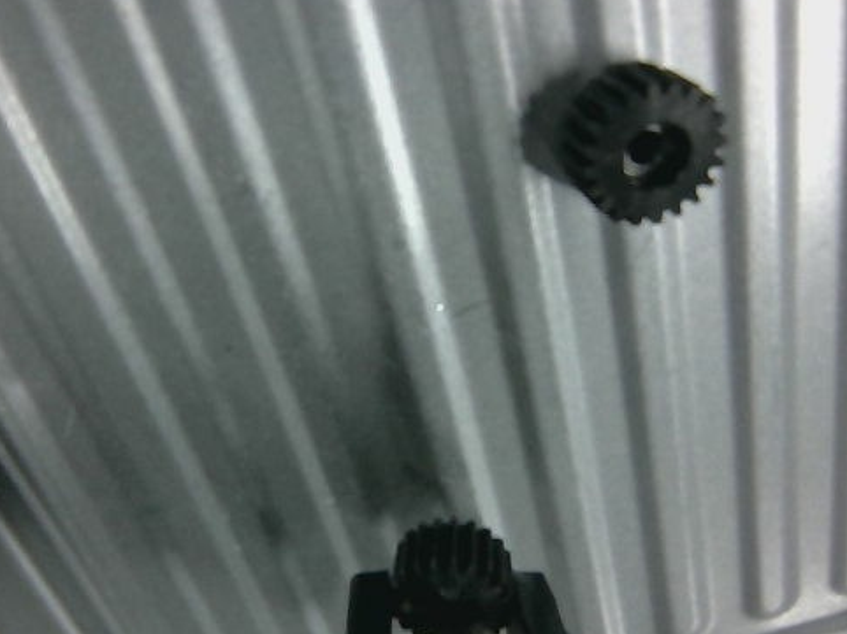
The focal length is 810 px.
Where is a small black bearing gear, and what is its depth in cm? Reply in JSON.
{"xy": [452, 575], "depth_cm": 14.2}
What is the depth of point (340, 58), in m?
0.115
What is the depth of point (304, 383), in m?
0.139
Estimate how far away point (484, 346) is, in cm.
14.0
